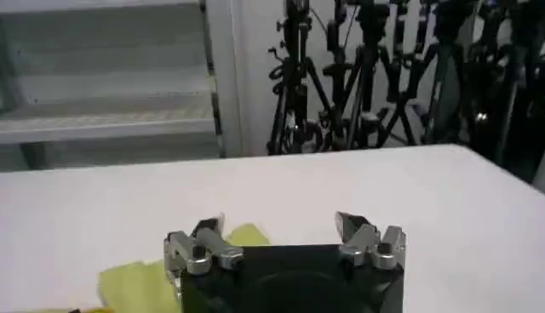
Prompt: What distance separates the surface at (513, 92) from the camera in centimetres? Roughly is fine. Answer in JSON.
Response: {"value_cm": 97}

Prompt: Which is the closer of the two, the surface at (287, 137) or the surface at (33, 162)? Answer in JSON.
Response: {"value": "surface at (287, 137)"}

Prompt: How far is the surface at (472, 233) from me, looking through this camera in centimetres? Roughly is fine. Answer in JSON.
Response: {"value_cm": 28}

